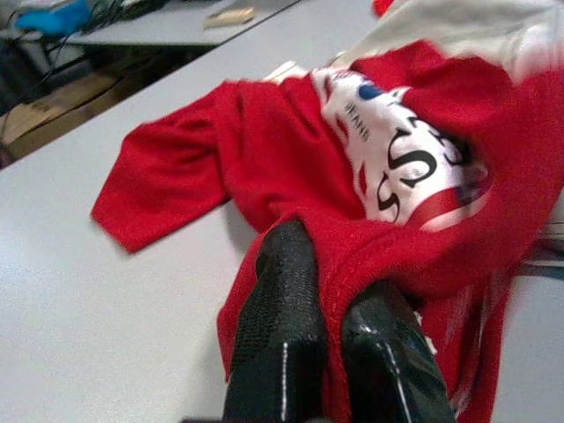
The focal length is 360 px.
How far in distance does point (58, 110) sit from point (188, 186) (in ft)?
3.48

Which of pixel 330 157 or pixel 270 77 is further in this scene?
pixel 270 77

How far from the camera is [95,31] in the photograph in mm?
1106

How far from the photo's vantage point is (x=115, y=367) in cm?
22.3

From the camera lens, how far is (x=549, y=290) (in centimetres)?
19.9

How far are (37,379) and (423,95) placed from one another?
29.5 centimetres

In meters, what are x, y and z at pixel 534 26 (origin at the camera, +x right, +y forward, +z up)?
(0.231, 0.326, 0.170)

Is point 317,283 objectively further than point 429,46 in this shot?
No

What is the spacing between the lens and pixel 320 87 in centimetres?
26.2

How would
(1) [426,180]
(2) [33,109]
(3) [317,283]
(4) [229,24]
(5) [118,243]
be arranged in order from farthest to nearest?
(2) [33,109] > (4) [229,24] > (5) [118,243] > (1) [426,180] > (3) [317,283]

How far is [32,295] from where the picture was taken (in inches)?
11.47

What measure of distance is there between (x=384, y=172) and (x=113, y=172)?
260 millimetres

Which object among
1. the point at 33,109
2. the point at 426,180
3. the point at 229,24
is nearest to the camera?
the point at 426,180

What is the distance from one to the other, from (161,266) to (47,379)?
99 millimetres

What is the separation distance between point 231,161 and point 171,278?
0.332ft

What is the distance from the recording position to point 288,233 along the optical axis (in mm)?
73

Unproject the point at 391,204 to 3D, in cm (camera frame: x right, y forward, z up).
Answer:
(5.1, 16.8, 0.4)

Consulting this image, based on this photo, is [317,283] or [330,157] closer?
[317,283]

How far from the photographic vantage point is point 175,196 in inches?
12.23

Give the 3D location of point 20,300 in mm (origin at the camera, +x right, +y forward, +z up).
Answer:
(-212, 290, -72)

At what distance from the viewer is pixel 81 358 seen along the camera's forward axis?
0.772 ft

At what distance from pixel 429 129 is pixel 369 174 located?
0.125ft

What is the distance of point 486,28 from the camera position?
0.34 meters
